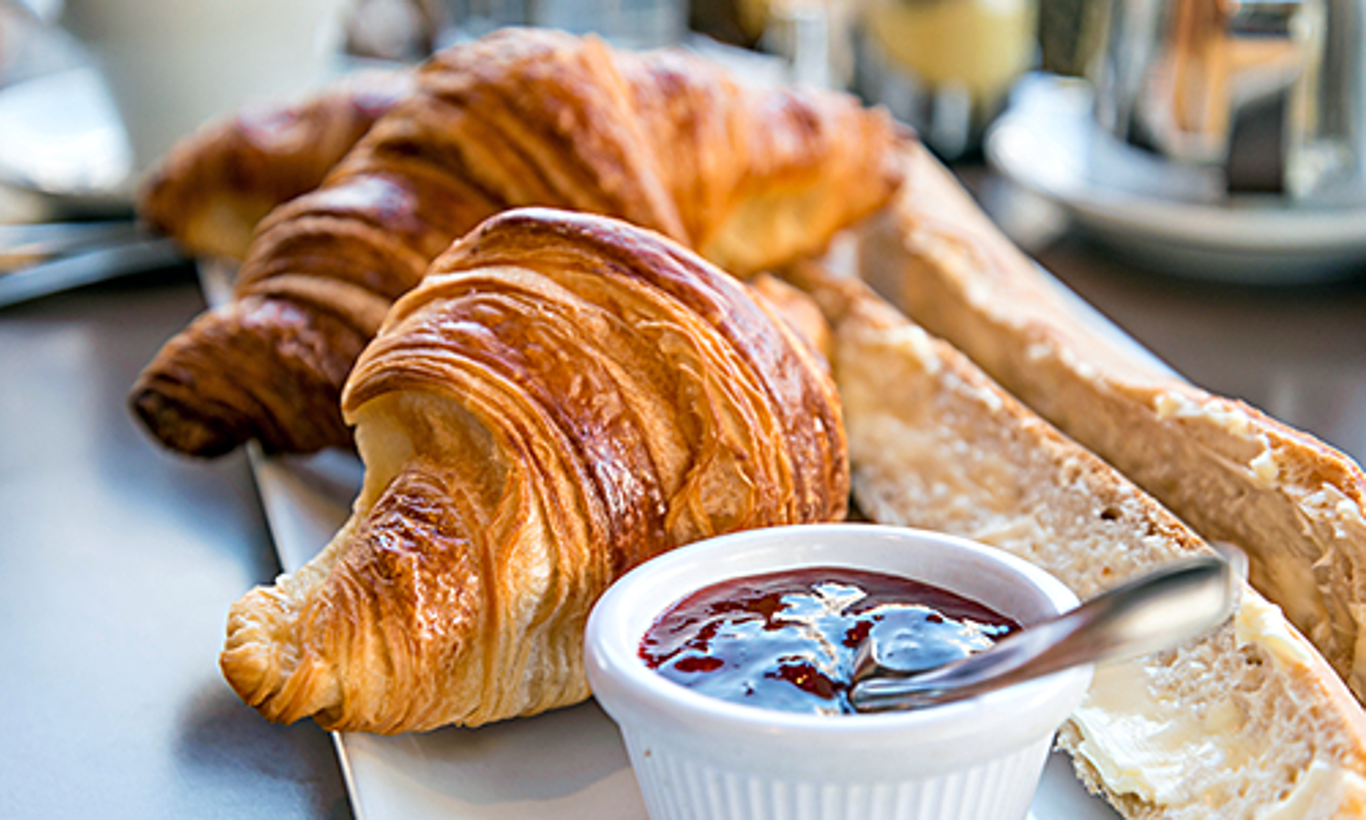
Input: the depth at the red jam (cm)? Number only.
Output: 26.1
Input: the depth at the croissant at (493, 168) (cm)? Number only.
Output: 38.8
Input: the depth at the spot at (460, 384) (cm)? Number only.
Output: 28.8
Input: the depth at the metal spoon (cm)? Number only.
Output: 23.3
Input: the depth at the spot at (818, 564) (cm)? Number only.
Output: 28.1
Input: the depth at the spot at (427, 597) (cm)? Number only.
Output: 27.6
Input: please estimate depth for the spot at (657, 113)
(Unit: cm) Number only.
Output: 41.7
